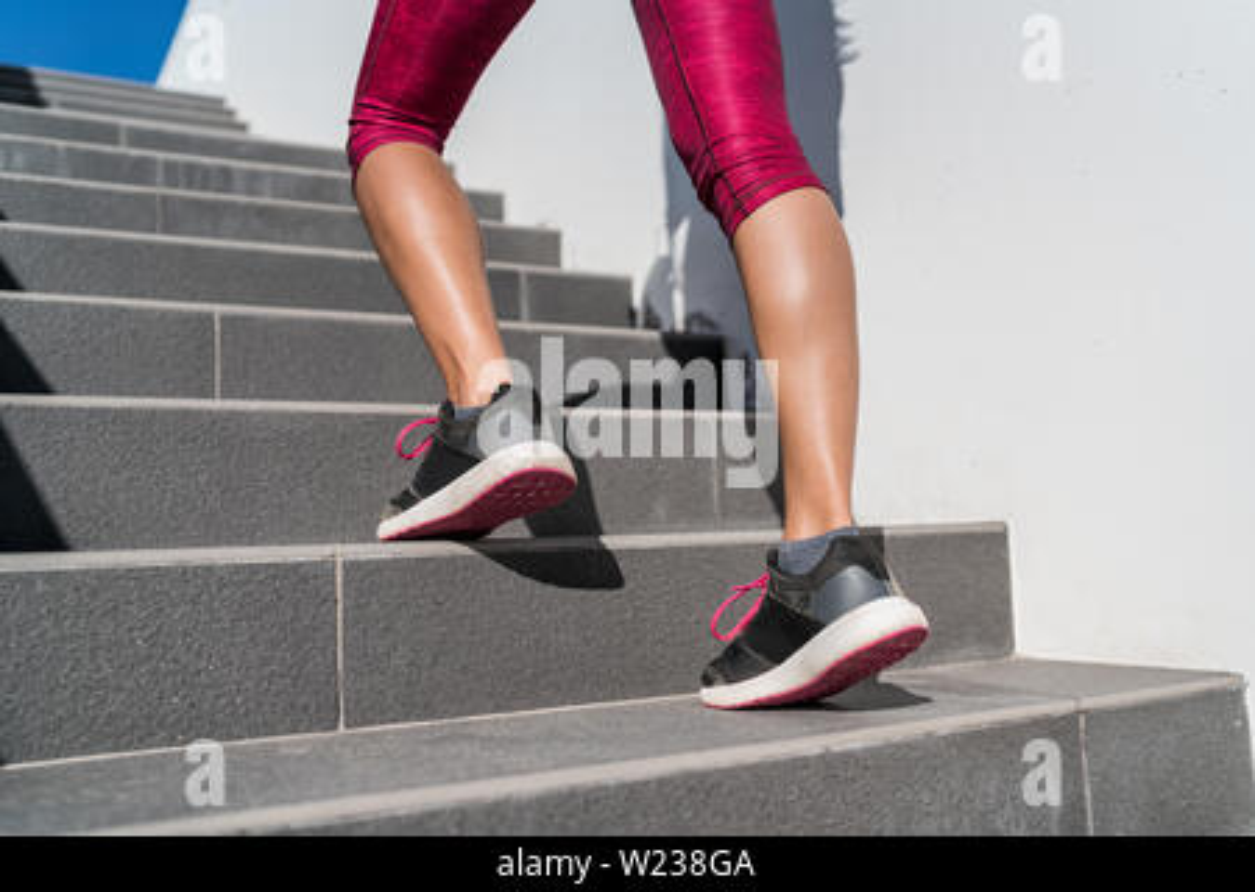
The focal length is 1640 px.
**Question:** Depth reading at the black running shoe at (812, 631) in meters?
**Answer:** 1.61

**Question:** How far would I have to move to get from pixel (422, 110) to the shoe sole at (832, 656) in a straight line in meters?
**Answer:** 0.75

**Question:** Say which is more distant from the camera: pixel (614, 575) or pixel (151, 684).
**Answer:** pixel (614, 575)

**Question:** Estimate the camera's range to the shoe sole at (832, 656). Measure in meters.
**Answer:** 1.58

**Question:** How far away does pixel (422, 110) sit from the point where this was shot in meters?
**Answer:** 1.81

